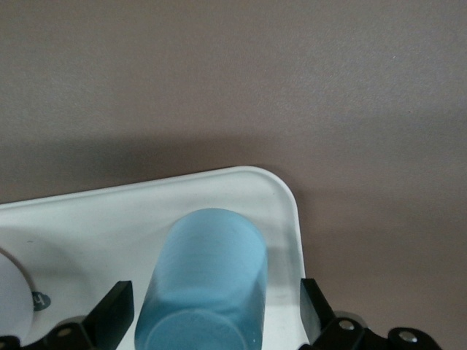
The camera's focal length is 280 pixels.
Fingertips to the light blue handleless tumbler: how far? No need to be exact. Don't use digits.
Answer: five centimetres
